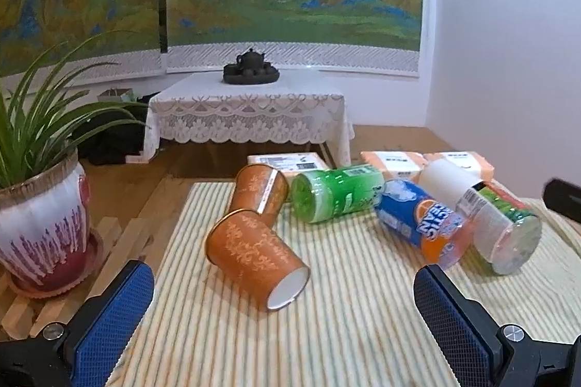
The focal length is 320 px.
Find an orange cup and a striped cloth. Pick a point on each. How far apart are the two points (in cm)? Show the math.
Orange cup: at (241, 245), depth ≈ 28.2 cm
Striped cloth: at (338, 385), depth ≈ 20.7 cm
Offset in the image plane ≈ 13.0 cm
Depth offset = 28.2 − 20.7 = 7.5 cm
Distance = √(offset in the image plane² + depth offset²) = √(13.0² + 7.5²) = 15.0 cm
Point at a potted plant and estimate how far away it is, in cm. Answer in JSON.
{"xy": [26, 191], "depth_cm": 22.5}
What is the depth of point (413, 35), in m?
1.65
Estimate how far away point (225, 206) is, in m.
0.45
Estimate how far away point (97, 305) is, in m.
0.07
